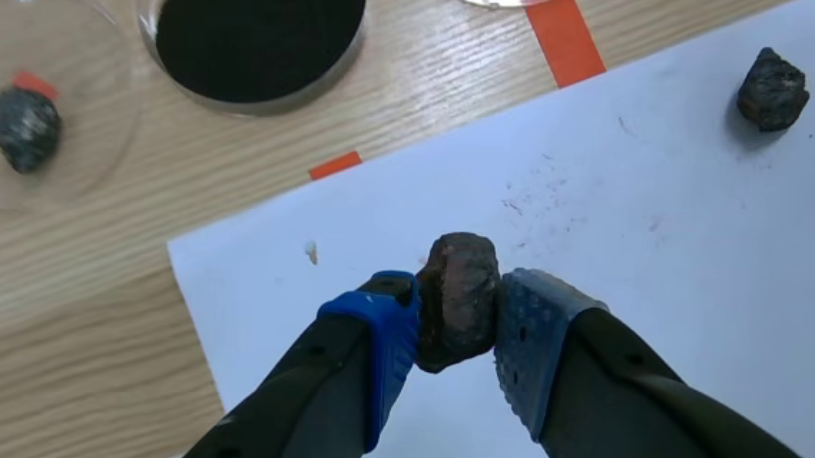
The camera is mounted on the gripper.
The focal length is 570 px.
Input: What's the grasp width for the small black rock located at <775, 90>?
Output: 0.023 meters.
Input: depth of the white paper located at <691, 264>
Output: 0.205 meters.
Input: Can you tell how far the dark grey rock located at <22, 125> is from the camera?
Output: 0.196 meters.
